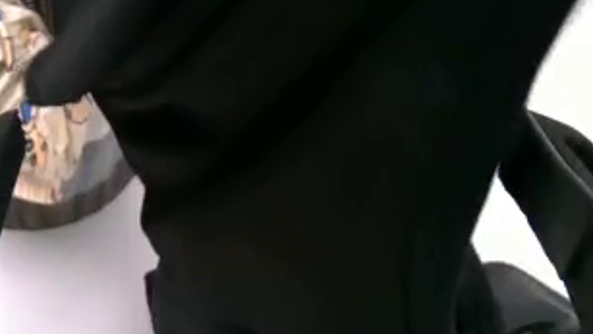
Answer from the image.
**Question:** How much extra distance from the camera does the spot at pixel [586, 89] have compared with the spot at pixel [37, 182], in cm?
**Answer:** 63.6 centimetres

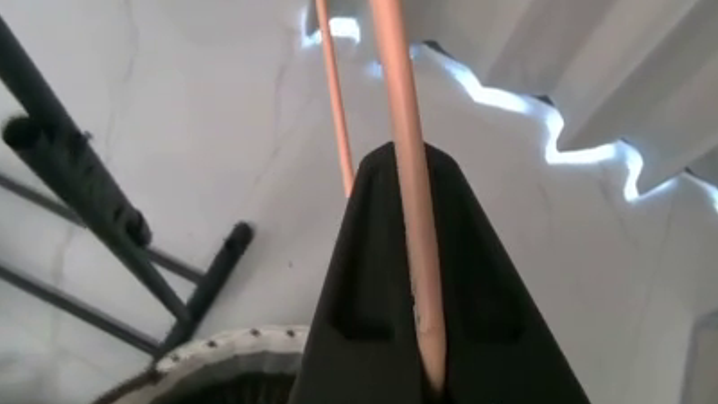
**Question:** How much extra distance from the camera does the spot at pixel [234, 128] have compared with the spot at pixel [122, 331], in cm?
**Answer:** 16.6 centimetres

